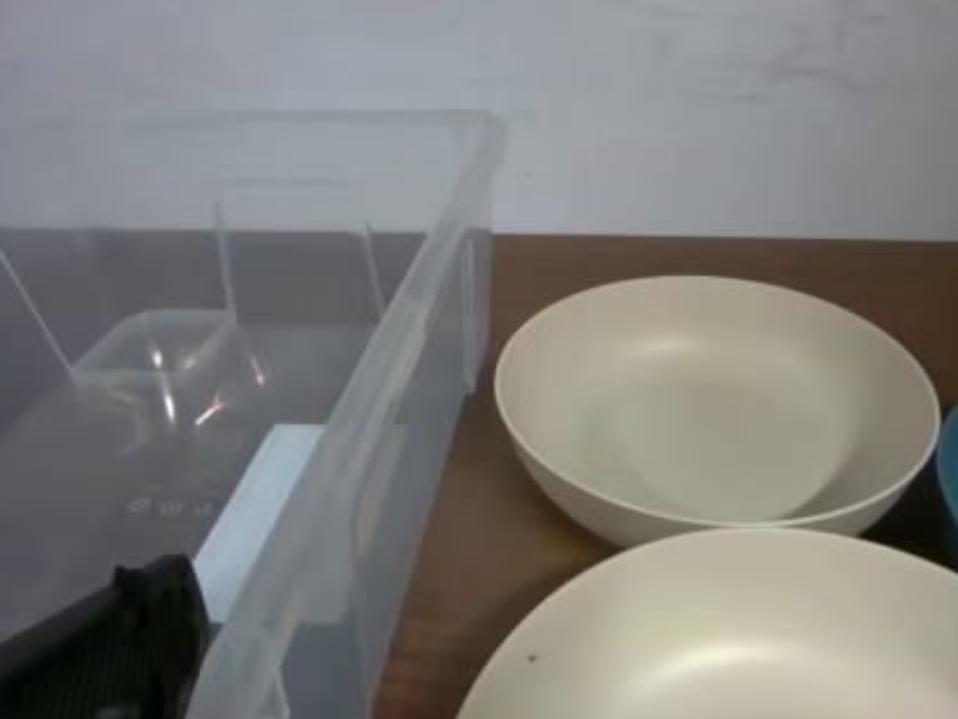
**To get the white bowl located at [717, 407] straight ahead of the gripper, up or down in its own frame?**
It's down.

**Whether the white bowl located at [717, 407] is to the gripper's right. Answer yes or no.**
yes

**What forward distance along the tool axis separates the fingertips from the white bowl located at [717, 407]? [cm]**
28.2cm in the pointing direction.

